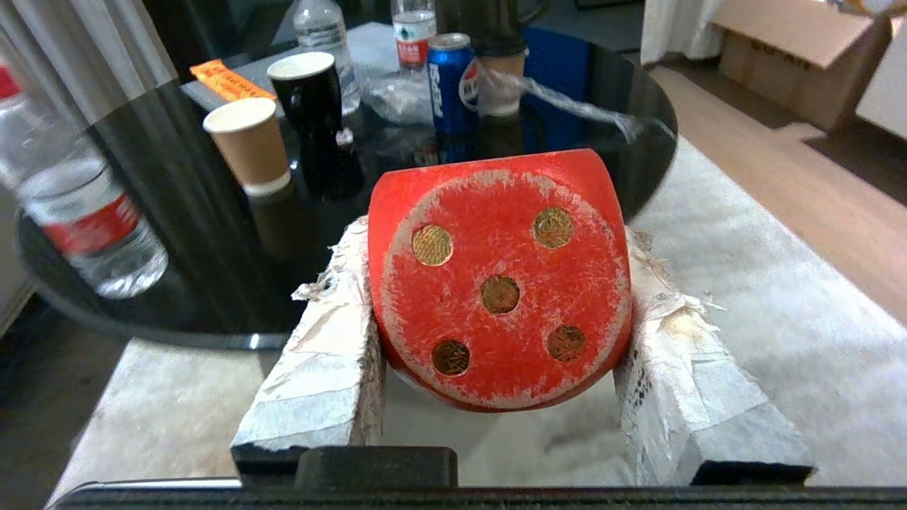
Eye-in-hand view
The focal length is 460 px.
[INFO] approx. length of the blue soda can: 127 millimetres
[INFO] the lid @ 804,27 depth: 1311 millimetres
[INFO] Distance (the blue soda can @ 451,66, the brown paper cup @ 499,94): 88 millimetres
